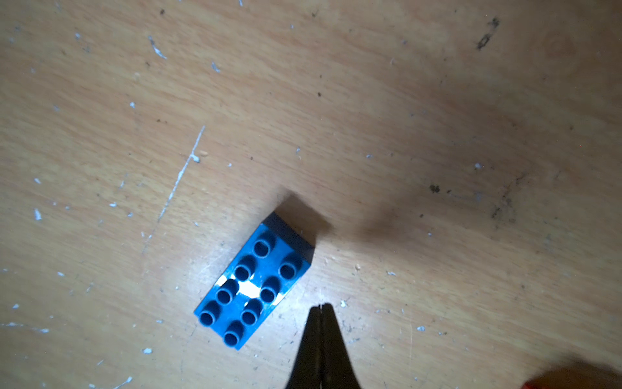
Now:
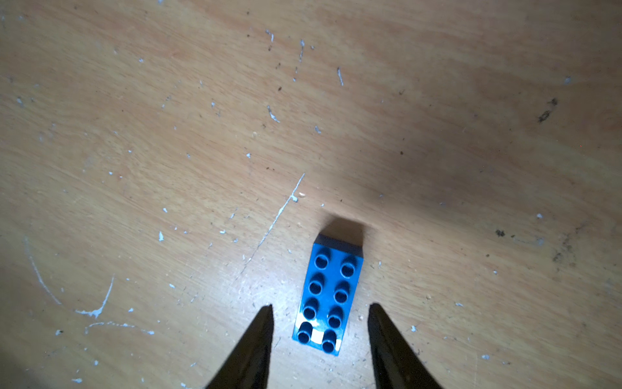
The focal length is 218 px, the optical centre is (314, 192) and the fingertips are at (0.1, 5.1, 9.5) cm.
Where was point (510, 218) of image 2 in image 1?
[445, 170]
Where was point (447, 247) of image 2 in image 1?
[376, 209]
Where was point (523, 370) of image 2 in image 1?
[460, 339]
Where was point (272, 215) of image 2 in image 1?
[171, 181]
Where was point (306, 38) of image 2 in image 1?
out of view
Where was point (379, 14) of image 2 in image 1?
out of view
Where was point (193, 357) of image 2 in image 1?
[98, 354]
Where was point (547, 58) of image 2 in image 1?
out of view
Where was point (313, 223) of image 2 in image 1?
[221, 188]
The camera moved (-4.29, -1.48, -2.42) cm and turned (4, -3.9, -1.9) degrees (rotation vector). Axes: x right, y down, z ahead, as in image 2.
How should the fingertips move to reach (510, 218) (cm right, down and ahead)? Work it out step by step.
Match in image 1: (445, 170)
Lens distortion: small
Without the rotation = (445, 170) rotated by (-4, 3.9, 1.9) degrees = (466, 189)
Shift in x = 466 − 510 = -44 px
Pixels from centre = 466 − 314 = 152 px
Depth = (focal length × move right − pixels from centre × move ahead) ÷ shift = (218 × (-4.29) − 152 × (-2.42)) ÷ (-44) = (-935.22 − (-367.84)) ÷ (-44) = -567.38 ÷ (-44) = 12.9 cm
Right of the camera = (x − centre x) × depth ÷ focal length = (510 − 314) × 12.9 ÷ 218 = 11.6 cm
Down from the camera = (y − centre y) × depth ÷ focal length = (218 − 192) × 12.9 ÷ 218 = 1.5 cm
From the fingertips = (right, down, depth) − fingertips = (11.6, 1.5, 12.9) − (0.1, 5.1, 9.5) = (11.5, -3.6, 3.4) cm
Between the fingers? no
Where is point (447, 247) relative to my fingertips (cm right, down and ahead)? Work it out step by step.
Match in image 1: (376, 209)
Lens distortion: small
Without the rotation = (376, 209) rotated by (-4, 3.9, 1.9) degrees = (392, 227)
Shift in x = 392 − 447 = -55 px
Pixels from centre = 392 − 314 = 78 px
Depth = (focal length × move right − pixels from centre × move ahead) ÷ shift = (218 × (-4.29) − 78 × (-2.42)) ÷ (-55) = (-935.22 − (-188.76)) ÷ (-55) = -746.46 ÷ (-55) = 13.6 cm
Right of the camera ≈ 8.3 cm
Down from the camera ≈ 3.2 cm
From the fingertips = (right, down, depth) − fingertips = (8.3, 3.2, 13.6) − (0.1, 5.1, 9.5) = (8.2, -1.9, 4.1) cm
Between the fingers? no
